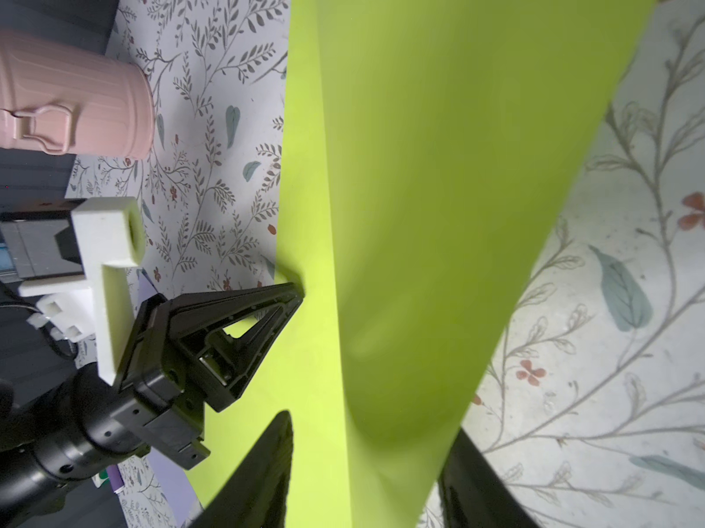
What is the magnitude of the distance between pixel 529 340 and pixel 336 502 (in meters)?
0.200

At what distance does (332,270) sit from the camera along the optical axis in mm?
205

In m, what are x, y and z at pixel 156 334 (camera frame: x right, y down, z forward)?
(-0.104, 0.035, 0.165)

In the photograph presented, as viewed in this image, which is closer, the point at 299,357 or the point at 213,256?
the point at 299,357

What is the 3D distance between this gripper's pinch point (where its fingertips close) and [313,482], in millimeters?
202

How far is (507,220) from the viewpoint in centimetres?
13.8

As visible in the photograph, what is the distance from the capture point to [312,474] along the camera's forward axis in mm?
252

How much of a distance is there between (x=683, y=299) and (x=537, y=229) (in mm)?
55

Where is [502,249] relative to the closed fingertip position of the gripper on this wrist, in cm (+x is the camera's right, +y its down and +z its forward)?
(6.8, -5.6, 4.6)

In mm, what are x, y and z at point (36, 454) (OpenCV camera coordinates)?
(-165, 93, 165)

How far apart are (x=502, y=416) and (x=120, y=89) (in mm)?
395

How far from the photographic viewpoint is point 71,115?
26.1 cm

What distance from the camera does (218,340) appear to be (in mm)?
191

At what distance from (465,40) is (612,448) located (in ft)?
0.608

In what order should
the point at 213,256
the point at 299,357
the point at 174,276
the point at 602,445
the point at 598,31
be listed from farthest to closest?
the point at 174,276
the point at 213,256
the point at 299,357
the point at 602,445
the point at 598,31

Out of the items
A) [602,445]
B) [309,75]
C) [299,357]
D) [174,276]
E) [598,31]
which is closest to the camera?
[598,31]

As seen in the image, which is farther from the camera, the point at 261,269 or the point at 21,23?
the point at 21,23

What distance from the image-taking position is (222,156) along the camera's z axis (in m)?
0.258

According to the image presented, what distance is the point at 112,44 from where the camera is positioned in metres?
0.341

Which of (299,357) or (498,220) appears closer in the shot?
(498,220)

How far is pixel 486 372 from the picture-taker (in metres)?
0.155

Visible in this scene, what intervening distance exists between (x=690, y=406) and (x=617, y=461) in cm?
3.7

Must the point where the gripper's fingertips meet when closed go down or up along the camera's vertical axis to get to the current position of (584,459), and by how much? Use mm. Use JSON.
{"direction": "down", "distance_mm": 36}

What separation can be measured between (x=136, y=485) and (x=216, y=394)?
532 millimetres

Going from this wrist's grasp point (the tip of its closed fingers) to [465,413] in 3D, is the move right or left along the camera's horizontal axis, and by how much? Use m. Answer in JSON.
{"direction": "right", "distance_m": 0.058}

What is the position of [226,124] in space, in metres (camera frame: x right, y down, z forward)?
(-0.103, -0.107, 0.248)

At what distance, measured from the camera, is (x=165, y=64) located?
0.936ft
